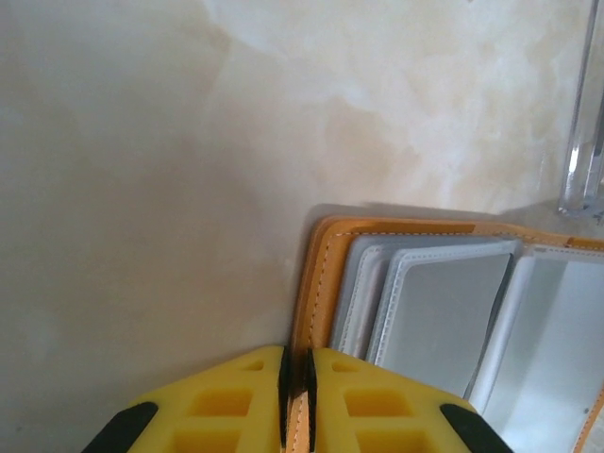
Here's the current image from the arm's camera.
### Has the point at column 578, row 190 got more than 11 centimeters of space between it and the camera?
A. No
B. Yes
B

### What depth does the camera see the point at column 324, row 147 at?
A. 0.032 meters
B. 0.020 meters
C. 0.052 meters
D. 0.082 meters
D

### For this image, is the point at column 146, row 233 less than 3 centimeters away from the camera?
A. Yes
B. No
B

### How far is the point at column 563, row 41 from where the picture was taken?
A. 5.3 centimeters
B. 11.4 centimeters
B

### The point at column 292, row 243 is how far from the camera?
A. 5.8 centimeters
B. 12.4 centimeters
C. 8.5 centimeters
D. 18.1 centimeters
C

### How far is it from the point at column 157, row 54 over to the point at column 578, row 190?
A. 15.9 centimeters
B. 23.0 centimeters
A

